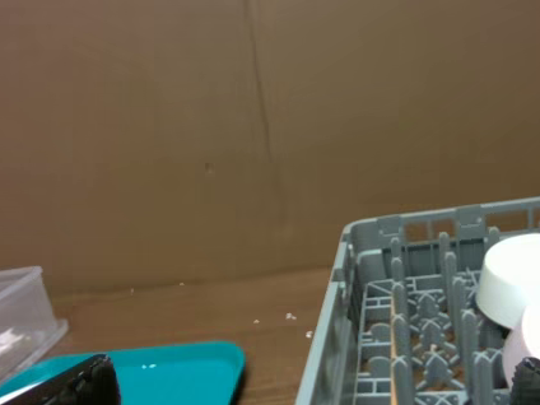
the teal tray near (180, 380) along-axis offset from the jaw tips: 27.0 cm.
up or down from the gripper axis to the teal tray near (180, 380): Down.
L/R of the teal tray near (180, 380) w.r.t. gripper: Left.
